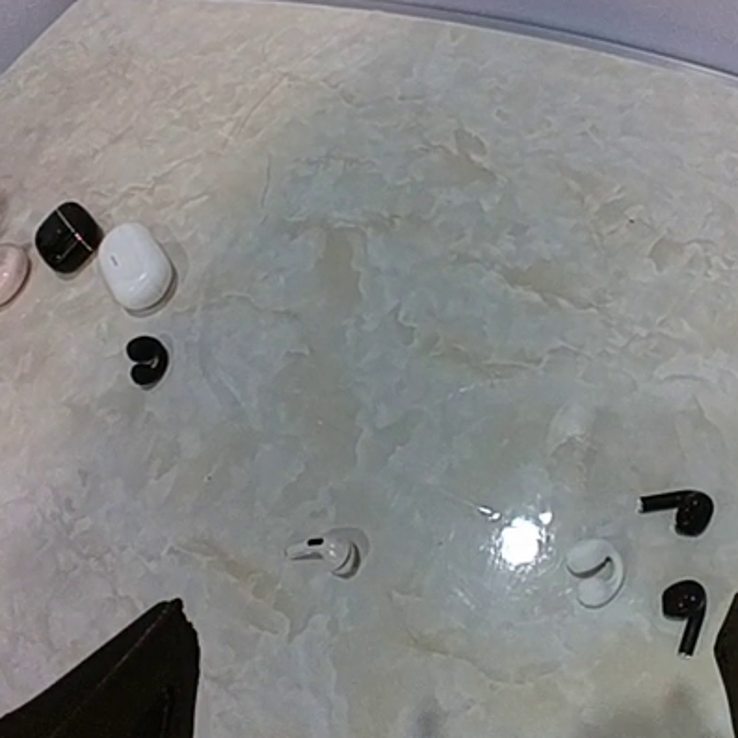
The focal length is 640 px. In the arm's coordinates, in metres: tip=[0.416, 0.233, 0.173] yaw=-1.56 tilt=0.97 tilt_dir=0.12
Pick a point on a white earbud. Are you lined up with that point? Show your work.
White earbud: at (592, 560)
Going straight down, the gripper lands at: (526, 648)
Offset right in the image ≈ 0.028 m
Offset up in the image ≈ 0.034 m
Image right, in the arm's axes = (cos(yaw), sin(yaw)) = (cos(-1.56), sin(-1.56)) = (0.011, -1.000)
Image up, in the arm's axes = (-sin(yaw), cos(yaw)) = (1.000, 0.011)
Move = offset right * image right + offset up * image up = 0.028 * (0.011, -1.000) + 0.034 * (1.000, 0.011) = (0.034, -0.028) m
Target = tip + move = (0.416, 0.233) + (0.034, -0.028) = (0.450, 0.205) m
Length of the move = sqrt(0.034^2 + (-0.028)^2) = 0.044 m
Lined up (within 0.02 m)? 0.044 >= 0.02, so no
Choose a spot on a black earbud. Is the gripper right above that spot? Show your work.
Black earbud: at (683, 603)
Going straight down, the gripper lands at: (526, 648)
Offset right in the image ≈ 0.064 m
Offset up in the image ≈ 0.012 m
Image right, in the arm's axes = (cos(yaw), sin(yaw)) = (cos(-1.56), sin(-1.56)) = (0.011, -1.000)
Image up, in the arm's axes = (-sin(yaw), cos(yaw)) = (1.000, 0.011)
Move = offset right * image right + offset up * image up = 0.064 * (0.011, -1.000) + 0.012 * (1.000, 0.011) = (0.013, -0.064) m
Target = tip + move = (0.416, 0.233) + (0.013, -0.064) = (0.429, 0.169) m
Length of the move = sqrt(0.013^2 + (-0.064)^2) = 0.065 m
Lined up (within 0.02 m)? 0.065 >= 0.02, so no
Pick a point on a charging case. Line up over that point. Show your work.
Charging case: at (134, 263)
Going straight down, the gripper lands at: (526, 648)
Offset right in the image ≈ -0.209 m
Offset up in the image ≈ 0.201 m
Image right, in the arm's axes = (cos(yaw), sin(yaw)) = (cos(-1.56), sin(-1.56)) = (0.011, -1.000)
Image up, in the arm's axes = (-sin(yaw), cos(yaw)) = (1.000, 0.011)
Move = offset right * image right + offset up * image up = -0.209 * (0.011, -1.000) + 0.201 * (1.000, 0.011) = (0.199, 0.211) m
Target = tip + move = (0.416, 0.233) + (0.199, 0.211) = (0.615, 0.444) m
Length of the move = sqrt(0.199^2 + 0.211^2) = 0.290 m
Lined up to begin with (within 0.02 m)? 0.290 >= 0.02, so no
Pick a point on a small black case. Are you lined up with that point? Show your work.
Small black case: at (67, 235)
Going straight down, the gripper lands at: (526, 648)
Offset right in the image ≈ -0.278 m
Offset up in the image ≈ 0.236 m
Image right, in the arm's axes = (cos(yaw), sin(yaw)) = (cos(-1.56), sin(-1.56)) = (0.011, -1.000)
Image up, in the arm's axes = (-sin(yaw), cos(yaw)) = (1.000, 0.011)
Move = offset right * image right + offset up * image up = -0.278 * (0.011, -1.000) + 0.236 * (1.000, 0.011) = (0.233, 0.281) m
Target = tip + move = (0.416, 0.233) + (0.233, 0.281) = (0.649, 0.514) m
Length of the move = sqrt(0.233^2 + 0.281^2) = 0.365 m
Lined up (within 0.02 m)? 0.365 >= 0.02, so no
